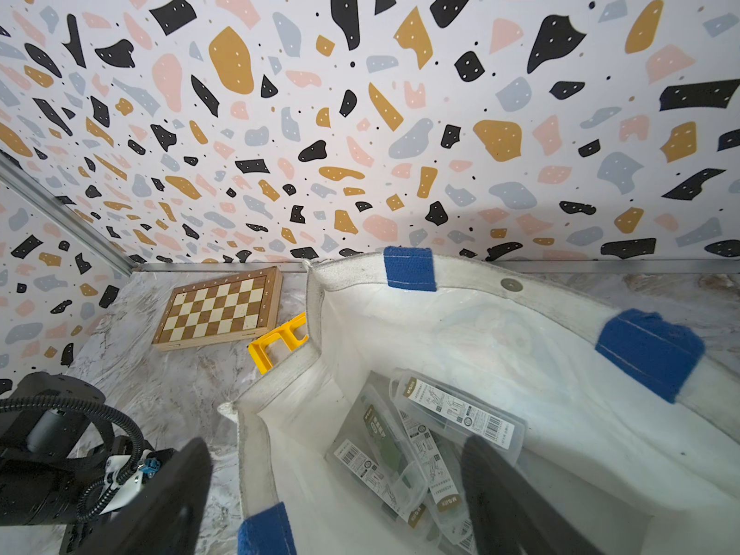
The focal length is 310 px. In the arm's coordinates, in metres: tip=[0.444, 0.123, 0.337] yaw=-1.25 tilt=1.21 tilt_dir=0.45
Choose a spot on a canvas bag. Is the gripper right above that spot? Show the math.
Canvas bag: at (653, 455)
Going straight down, the gripper lands at: (430, 534)
Offset right in the picture ≈ 0.149 m
Offset up in the picture ≈ 0.025 m
Picture right, in the arm's axes = (cos(yaw), sin(yaw)) = (cos(-1.25), sin(-1.25)) = (0.315, -0.949)
Picture up, in the arm's axes = (-sin(yaw), cos(yaw)) = (0.949, 0.315)
Move = offset right × picture right + offset up × picture up = 0.149 × (0.315, -0.949) + 0.025 × (0.949, 0.315) = (0.071, -0.134) m
Target = tip + move = (0.444, 0.123) + (0.071, -0.134) = (0.515, -0.011) m
Length of the move = √(0.071² + (-0.134)²) = 0.152 m
Lined up (within 0.02 m)? 0.152 ≥ 0.02, so no
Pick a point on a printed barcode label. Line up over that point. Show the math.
Printed barcode label: at (424, 394)
Going straight down, the gripper lands at: (430, 534)
Offset right in the picture ≈ 0.019 m
Offset up in the picture ≈ 0.113 m
Picture right, in the arm's axes = (cos(yaw), sin(yaw)) = (cos(-1.25), sin(-1.25)) = (0.315, -0.949)
Picture up, in the arm's axes = (-sin(yaw), cos(yaw)) = (0.949, 0.315)
Move = offset right × picture right + offset up × picture up = 0.019 × (0.315, -0.949) + 0.113 × (0.949, 0.315) = (0.113, 0.018) m
Target = tip + move = (0.444, 0.123) + (0.113, 0.018) = (0.557, 0.141) m
Length of the move = √(0.113² + 0.018²) = 0.114 m
Lined up before the move (within 0.02 m)? 0.114 ≥ 0.02, so no
